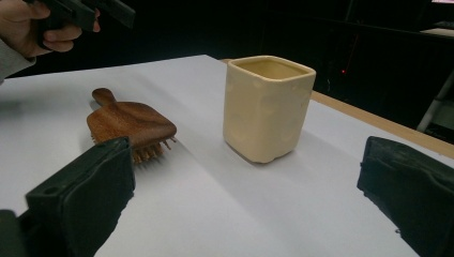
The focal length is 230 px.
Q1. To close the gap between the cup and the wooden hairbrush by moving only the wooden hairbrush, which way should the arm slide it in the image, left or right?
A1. right

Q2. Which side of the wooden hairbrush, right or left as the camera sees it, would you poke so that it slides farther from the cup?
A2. right

